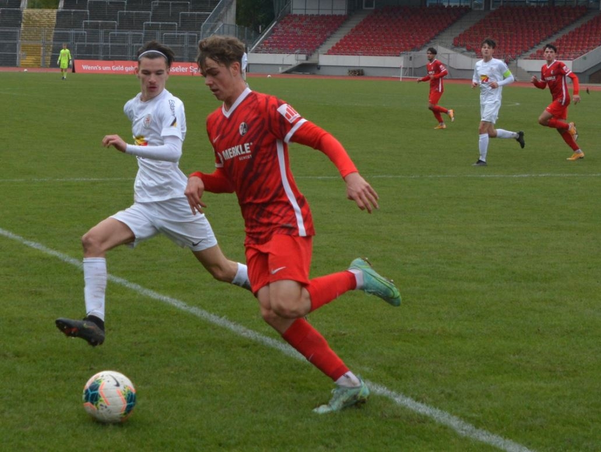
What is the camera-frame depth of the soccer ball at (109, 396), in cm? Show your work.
Edges: (82, 396), (136, 396)
True size parallel to the image plane ≈ 25.9 cm
Apparent size = 136 - 82 = 54 px
Focal length ≈ 930 px
Depth = focal length * true size / apparent size = 930 * 25.9 / 54 = 446.1 cm
